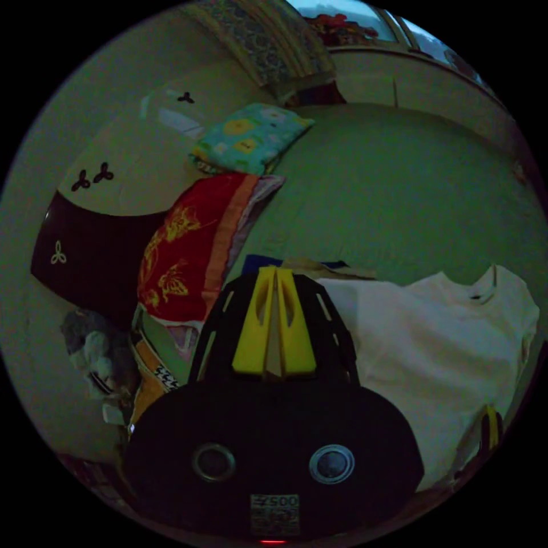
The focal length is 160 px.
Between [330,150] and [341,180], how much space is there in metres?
0.295

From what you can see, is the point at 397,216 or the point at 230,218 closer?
the point at 397,216

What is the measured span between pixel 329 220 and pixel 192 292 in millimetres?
657

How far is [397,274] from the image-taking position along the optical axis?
418 mm

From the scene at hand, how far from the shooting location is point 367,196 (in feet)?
1.801

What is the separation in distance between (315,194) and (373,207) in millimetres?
264

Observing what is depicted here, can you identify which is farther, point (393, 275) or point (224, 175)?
point (224, 175)

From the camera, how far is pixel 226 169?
834 millimetres

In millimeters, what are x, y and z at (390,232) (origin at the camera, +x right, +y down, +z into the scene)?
(393, -162, 469)

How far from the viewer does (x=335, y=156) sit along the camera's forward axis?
69.6 cm

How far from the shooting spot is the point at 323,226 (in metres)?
0.592

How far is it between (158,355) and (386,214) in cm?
132.5

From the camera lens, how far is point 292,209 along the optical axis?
687 mm

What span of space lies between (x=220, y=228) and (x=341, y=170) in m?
0.660

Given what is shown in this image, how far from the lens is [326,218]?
599 mm

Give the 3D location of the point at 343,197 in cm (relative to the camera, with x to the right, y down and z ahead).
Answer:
(27.6, -34.2, 59.5)

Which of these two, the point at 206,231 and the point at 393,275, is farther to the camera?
the point at 206,231

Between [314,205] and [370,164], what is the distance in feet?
1.262

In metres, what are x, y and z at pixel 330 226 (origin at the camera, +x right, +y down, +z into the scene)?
(0.204, -0.200, 0.579)

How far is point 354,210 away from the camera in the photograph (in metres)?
0.555

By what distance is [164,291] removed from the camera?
25.50 inches
